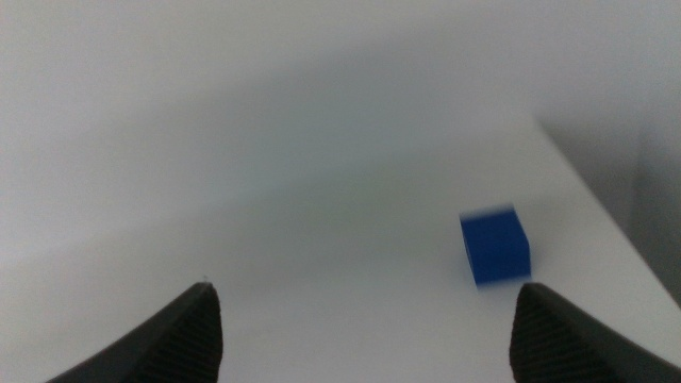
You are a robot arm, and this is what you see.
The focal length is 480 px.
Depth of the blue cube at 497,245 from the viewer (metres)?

Approximately 0.404 m

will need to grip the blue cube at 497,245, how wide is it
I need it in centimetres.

Approximately 4.9 cm

